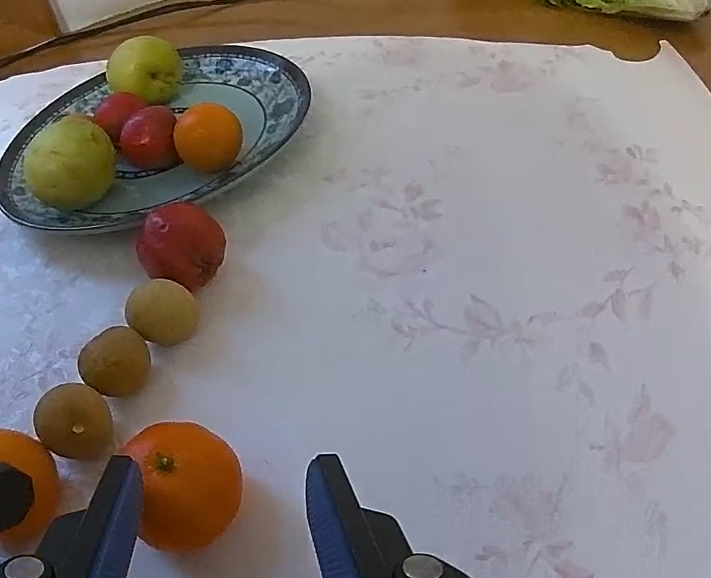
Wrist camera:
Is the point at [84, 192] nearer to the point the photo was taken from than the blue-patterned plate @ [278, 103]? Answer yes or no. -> Yes.
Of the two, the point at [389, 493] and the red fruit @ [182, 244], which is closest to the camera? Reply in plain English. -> The closer one is the point at [389, 493].
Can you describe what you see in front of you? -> I see a pale surface covering printed with faint pink flowers, with an oval patterned plate of green, red and orange fruit at the upper left. More fruit lies in a line below the plate, including a red one, three small brown ones and orange ones near my gripper. Most of the right side is empty, apart from something leafy and green at the top edge.
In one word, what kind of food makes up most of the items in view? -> Fruit
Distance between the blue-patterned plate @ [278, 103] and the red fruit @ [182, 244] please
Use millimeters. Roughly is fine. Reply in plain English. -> It's about 122 millimetres.
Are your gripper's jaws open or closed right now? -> The jaws are open.
